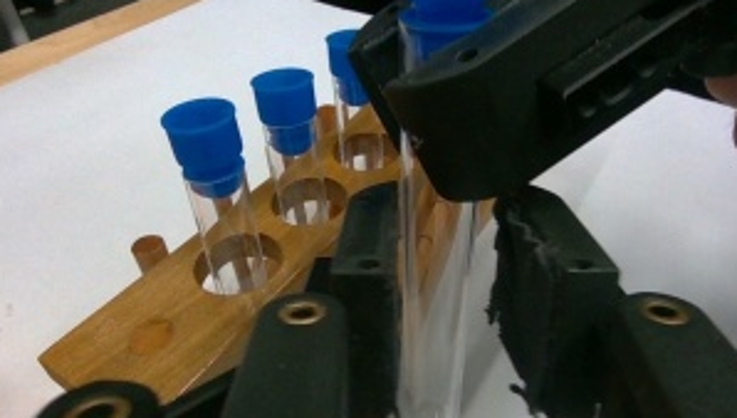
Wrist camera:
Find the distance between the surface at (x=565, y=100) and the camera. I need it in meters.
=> around 0.075m
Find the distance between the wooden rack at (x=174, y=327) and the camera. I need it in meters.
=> around 0.128m
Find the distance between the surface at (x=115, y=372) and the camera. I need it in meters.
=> around 0.120m
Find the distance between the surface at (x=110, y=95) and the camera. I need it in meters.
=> around 0.384m
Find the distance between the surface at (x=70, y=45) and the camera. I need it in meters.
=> around 0.486m
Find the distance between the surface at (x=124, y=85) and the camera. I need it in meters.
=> around 0.394m
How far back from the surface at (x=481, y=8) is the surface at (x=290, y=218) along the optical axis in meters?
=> around 0.091m
